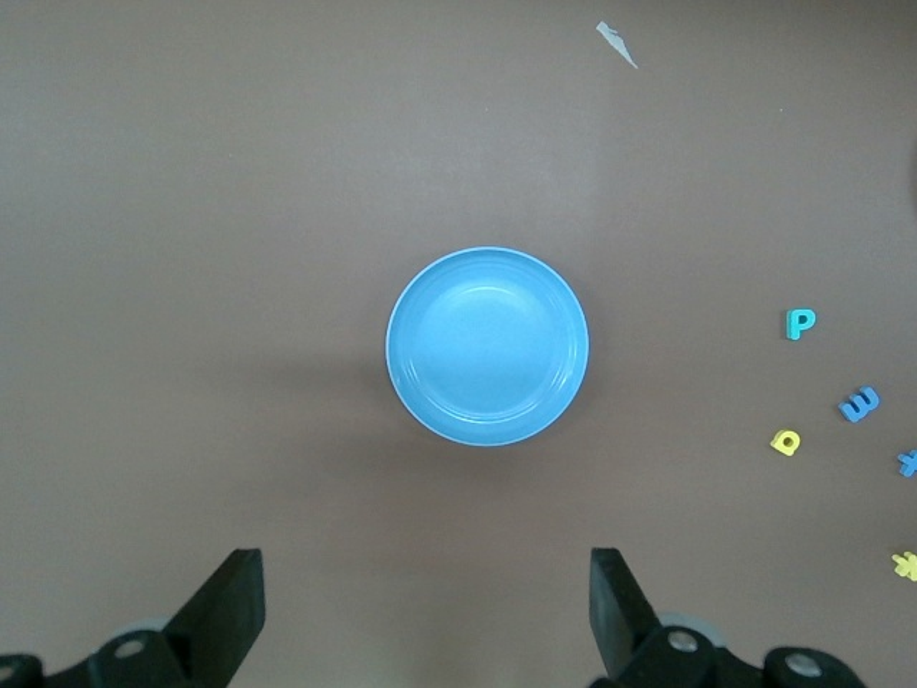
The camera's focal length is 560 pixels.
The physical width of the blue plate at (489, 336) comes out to 0.20m.
